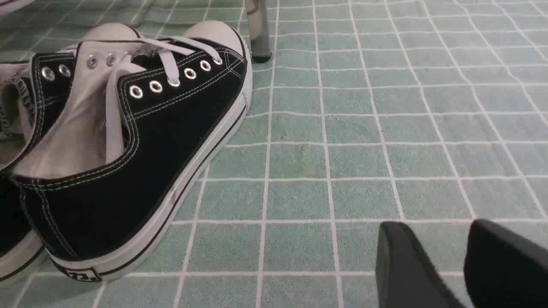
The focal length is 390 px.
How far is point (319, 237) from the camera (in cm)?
26.9
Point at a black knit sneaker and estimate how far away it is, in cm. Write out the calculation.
Pixel: (149, 121)
Opposite edges: (69, 96), (193, 182)
Size in the image = √((193 − 69)² + (182 − 96)²) = 151 px
Actual size ≈ 10.2 cm
Depth = focal length × actual size / size in the image = 390 × 10.2 / 151 = 26.3 cm
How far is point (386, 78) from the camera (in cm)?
40.2
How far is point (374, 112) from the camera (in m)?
0.364
